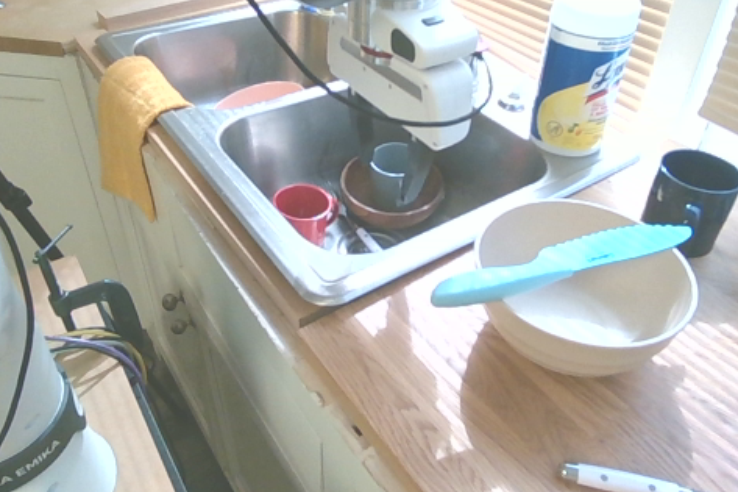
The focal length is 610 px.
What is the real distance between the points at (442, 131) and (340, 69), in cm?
17.0
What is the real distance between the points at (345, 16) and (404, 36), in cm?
12.6
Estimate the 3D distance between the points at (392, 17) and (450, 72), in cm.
6.8
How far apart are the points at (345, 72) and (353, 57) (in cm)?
2.8
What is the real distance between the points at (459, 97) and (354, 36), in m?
0.113
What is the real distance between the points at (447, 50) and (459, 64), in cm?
2.6
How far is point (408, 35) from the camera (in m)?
0.512
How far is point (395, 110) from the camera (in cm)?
59.1
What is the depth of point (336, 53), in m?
0.659
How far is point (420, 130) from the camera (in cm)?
56.5
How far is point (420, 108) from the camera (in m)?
0.554
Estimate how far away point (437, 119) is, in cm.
53.2
